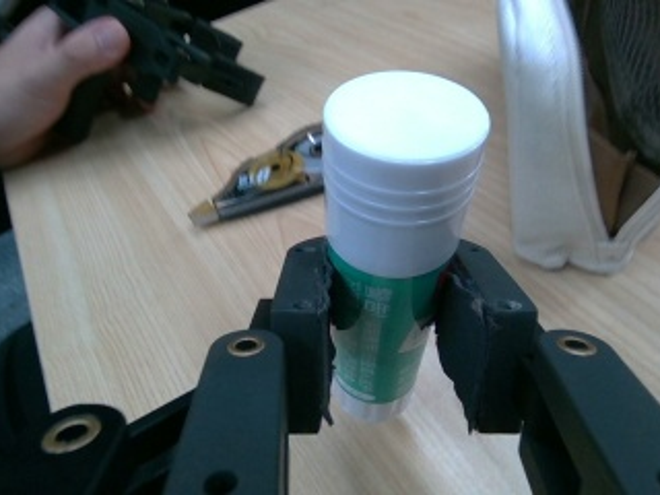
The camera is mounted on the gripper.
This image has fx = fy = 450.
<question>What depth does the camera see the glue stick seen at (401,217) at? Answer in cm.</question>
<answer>7.3 cm</answer>
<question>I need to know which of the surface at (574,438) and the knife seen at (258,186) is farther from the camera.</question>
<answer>The knife seen at (258,186)</answer>
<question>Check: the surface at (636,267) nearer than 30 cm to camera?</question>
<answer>Yes</answer>
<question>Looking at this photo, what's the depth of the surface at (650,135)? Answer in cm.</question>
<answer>14.8 cm</answer>
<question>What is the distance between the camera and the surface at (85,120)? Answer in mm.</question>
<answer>321 mm</answer>
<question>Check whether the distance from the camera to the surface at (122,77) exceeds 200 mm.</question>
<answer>Yes</answer>
